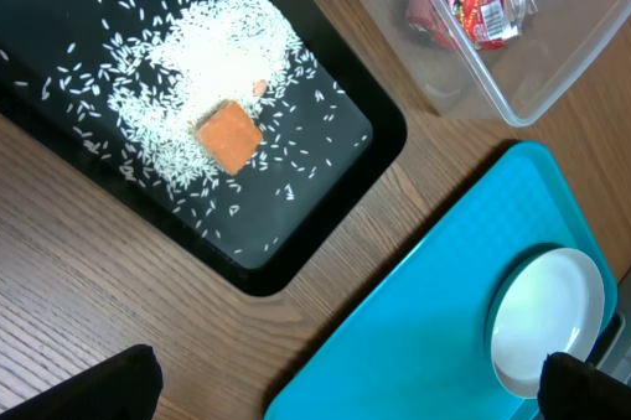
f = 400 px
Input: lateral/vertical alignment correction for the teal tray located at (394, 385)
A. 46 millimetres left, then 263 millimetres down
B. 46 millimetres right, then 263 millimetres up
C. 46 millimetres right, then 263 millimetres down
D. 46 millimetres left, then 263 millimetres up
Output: C. 46 millimetres right, then 263 millimetres down
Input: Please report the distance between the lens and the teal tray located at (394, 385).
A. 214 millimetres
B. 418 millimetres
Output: B. 418 millimetres
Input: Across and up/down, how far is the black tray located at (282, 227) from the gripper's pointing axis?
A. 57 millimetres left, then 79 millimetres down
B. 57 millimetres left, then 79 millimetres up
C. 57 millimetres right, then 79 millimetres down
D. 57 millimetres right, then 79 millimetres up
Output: A. 57 millimetres left, then 79 millimetres down
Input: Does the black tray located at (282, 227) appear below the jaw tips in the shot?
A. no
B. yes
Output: A. no
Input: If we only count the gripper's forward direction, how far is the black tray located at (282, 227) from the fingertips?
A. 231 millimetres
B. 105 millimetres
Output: A. 231 millimetres
